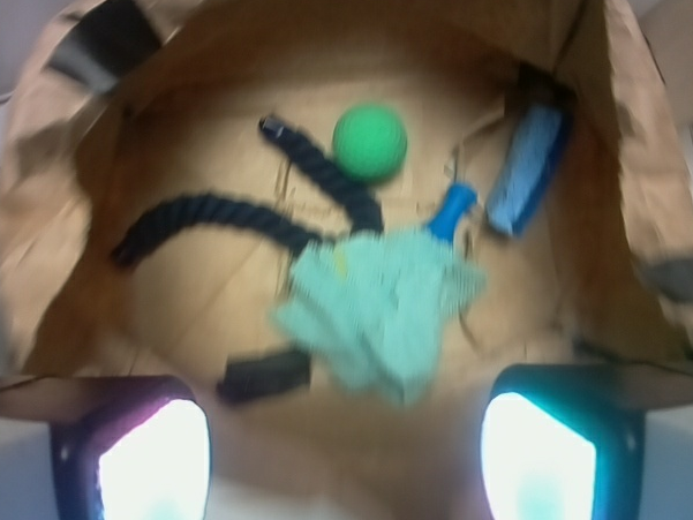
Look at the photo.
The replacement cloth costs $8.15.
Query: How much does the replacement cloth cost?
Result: $8.15
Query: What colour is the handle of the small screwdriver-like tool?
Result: The handle is bright blue.
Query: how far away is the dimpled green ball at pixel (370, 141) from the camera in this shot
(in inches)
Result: 8.4 inches
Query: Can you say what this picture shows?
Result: It shows a ball, a dark rope, a crumpled cloth, a small tool and a few other items lying on brown paper or cardboard, with two glowing gripper fingers at the bottom.
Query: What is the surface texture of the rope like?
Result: The rope has a thick, twisted texture with ridges along it.
